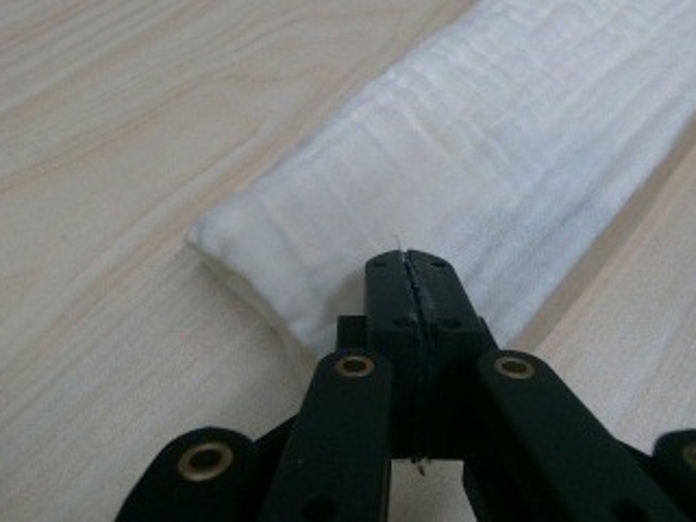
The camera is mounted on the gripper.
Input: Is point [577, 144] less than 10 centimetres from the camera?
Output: no
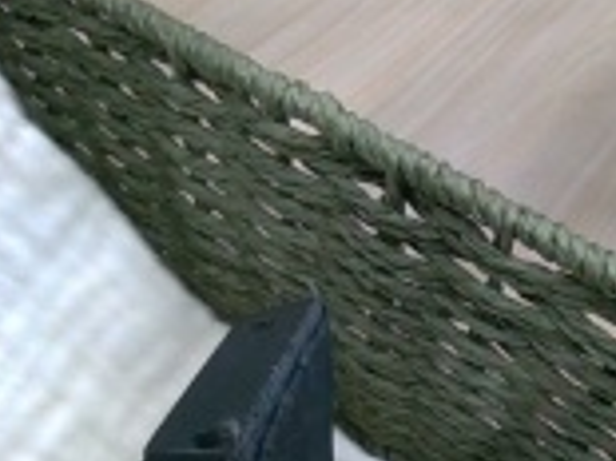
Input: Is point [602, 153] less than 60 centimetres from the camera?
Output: yes
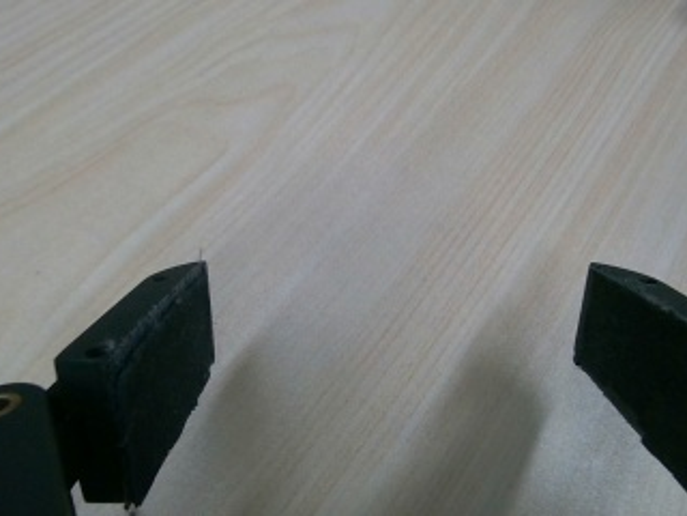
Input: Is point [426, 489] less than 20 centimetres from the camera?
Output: yes
